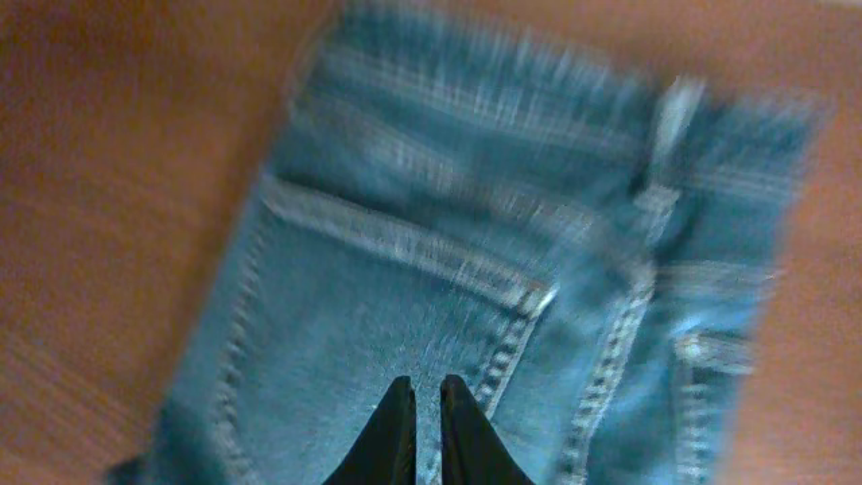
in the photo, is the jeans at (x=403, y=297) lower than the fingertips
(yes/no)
no
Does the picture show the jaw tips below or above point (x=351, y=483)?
above
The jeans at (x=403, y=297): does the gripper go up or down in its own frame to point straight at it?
down
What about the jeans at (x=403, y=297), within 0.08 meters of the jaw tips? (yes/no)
no
